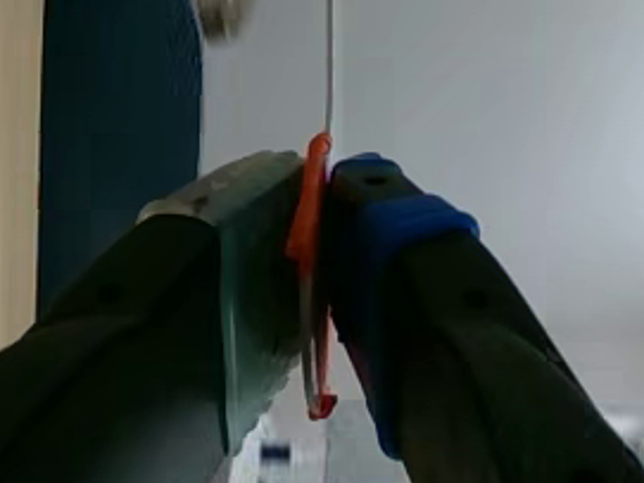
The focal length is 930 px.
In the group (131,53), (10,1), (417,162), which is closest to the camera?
(10,1)

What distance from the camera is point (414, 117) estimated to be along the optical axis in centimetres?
174.9

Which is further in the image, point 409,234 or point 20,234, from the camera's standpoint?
point 20,234

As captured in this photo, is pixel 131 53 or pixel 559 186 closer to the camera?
pixel 131 53

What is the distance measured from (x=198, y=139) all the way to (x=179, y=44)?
0.066 metres

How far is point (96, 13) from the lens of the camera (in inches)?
21.69

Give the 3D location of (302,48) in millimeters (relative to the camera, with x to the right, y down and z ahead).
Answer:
(-31, -330, 1583)

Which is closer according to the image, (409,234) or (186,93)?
(409,234)

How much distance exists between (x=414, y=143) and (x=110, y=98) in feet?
4.328

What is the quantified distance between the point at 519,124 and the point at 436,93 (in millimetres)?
186

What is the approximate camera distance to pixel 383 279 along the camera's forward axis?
0.103 metres

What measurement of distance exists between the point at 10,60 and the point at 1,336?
0.141 m

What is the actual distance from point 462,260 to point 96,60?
495mm

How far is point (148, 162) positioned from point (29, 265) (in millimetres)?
106

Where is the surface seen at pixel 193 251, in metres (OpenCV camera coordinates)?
(-0.013, 0.001, 0.099)

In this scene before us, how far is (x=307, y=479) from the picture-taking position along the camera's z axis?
8.823 feet

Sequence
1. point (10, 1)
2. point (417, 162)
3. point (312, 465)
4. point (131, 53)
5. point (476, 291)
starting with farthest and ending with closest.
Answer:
point (312, 465), point (417, 162), point (131, 53), point (10, 1), point (476, 291)

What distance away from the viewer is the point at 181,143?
0.608m

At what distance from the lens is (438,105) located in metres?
1.704

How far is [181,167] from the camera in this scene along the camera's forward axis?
0.613 metres

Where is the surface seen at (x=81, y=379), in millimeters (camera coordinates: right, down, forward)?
(-19, 11, 79)

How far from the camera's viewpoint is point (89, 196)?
0.576m

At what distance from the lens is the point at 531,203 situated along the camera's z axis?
2.028 metres
